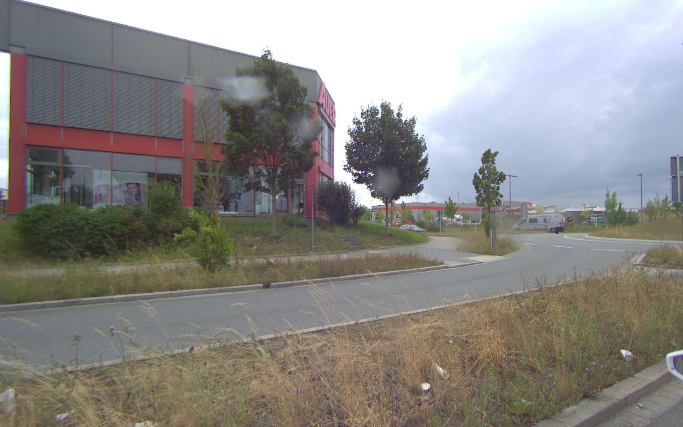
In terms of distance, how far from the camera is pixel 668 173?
483 inches

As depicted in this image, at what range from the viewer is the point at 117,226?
43.2 ft

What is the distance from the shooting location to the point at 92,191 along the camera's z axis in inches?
787

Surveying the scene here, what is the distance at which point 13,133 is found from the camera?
17.9m

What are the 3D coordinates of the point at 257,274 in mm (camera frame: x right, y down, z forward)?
(-2298, 1485, 9258)

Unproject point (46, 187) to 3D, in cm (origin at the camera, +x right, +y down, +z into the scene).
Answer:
(-1963, -182, 2312)

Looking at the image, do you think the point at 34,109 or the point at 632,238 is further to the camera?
the point at 632,238

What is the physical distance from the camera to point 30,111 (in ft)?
59.4

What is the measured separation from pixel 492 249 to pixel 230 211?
52.5ft

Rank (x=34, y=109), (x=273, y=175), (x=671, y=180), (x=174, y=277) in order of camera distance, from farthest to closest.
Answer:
(x=34, y=109)
(x=273, y=175)
(x=671, y=180)
(x=174, y=277)

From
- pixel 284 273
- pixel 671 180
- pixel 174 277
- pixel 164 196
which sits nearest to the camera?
pixel 174 277

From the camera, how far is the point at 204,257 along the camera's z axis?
932cm

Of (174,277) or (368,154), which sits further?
(368,154)

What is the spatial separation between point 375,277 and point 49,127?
1966cm

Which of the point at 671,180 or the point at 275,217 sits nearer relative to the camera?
the point at 671,180

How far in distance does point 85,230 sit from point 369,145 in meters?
13.8

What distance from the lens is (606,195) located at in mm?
57261

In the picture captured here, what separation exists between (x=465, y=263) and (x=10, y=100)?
2321cm

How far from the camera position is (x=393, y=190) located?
21235mm

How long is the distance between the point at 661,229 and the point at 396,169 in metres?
18.9

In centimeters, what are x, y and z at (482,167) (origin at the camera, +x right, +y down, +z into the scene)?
(952, -320, 2404)

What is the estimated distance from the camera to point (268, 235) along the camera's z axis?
17.4m

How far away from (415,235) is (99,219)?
18.4 meters
